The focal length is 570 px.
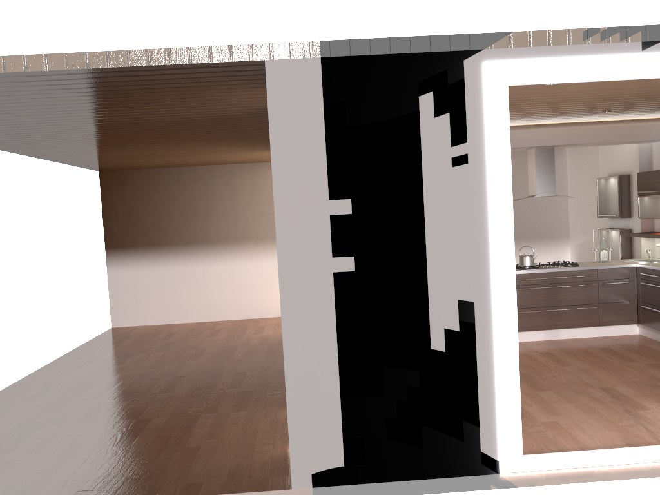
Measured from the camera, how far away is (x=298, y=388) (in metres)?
3.61

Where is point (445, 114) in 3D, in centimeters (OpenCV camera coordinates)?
(72, -83, 355)

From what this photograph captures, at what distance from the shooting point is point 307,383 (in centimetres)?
361

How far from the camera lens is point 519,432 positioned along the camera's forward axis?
3.71 metres

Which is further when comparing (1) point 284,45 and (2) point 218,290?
(2) point 218,290

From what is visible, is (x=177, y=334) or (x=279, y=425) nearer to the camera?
(x=279, y=425)

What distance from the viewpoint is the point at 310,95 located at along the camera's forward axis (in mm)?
3517

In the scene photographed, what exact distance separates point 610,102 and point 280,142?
154 inches

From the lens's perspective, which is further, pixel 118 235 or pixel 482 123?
pixel 118 235

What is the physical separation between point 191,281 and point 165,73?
662 centimetres

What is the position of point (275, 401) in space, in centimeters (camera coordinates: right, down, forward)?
(-52, 146, 541)

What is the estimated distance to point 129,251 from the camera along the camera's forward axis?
9.85 meters

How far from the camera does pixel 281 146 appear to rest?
3527 millimetres

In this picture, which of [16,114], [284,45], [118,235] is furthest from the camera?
[118,235]

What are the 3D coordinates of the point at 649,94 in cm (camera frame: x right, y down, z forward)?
(304, -146, 544)

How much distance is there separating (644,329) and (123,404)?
614 centimetres

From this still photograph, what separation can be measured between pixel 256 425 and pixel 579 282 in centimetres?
448

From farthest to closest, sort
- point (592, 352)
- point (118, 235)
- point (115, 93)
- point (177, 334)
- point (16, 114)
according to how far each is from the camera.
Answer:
point (118, 235) → point (177, 334) → point (592, 352) → point (16, 114) → point (115, 93)

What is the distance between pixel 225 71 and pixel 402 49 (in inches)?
44.9

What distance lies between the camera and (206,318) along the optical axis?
996 cm

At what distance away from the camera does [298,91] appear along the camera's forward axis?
3.51m

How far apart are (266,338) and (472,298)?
5.13 meters

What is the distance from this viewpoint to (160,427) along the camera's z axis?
4896 mm
